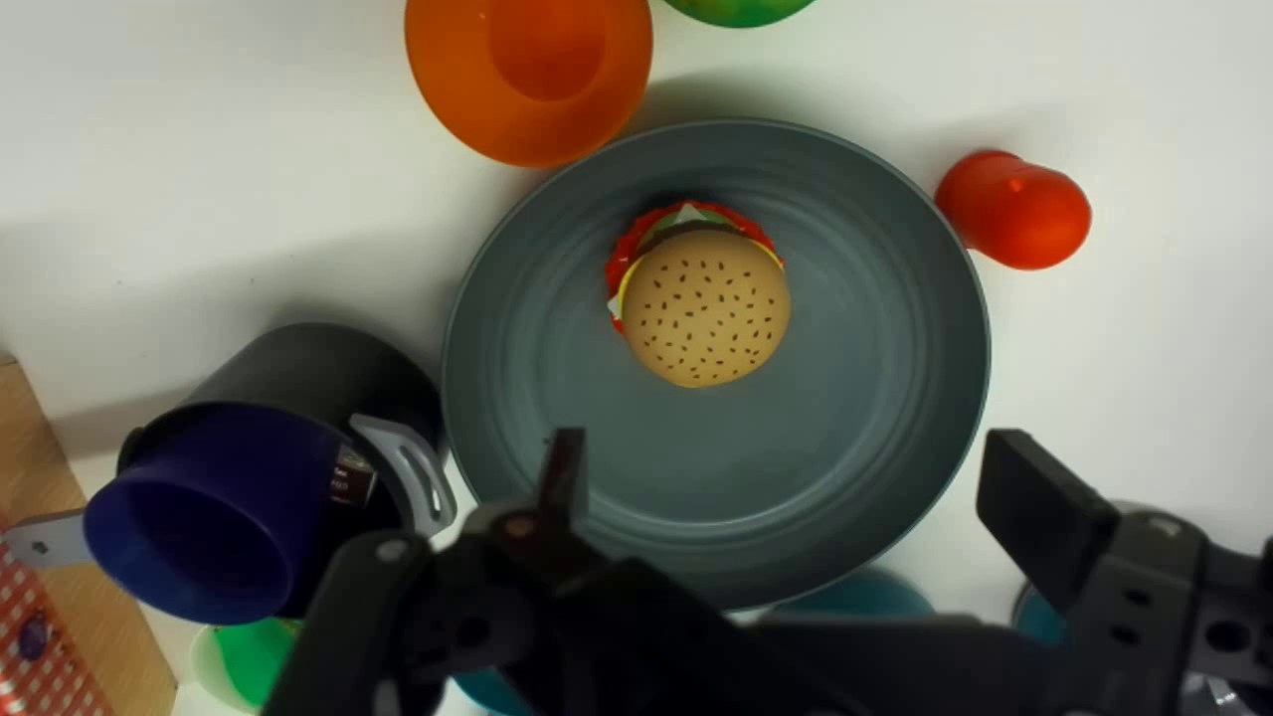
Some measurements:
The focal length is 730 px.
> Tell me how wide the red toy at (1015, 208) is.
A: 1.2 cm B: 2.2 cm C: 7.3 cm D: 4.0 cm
D
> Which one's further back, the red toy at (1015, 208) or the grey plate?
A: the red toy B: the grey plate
B
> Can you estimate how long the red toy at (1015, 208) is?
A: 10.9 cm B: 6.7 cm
B
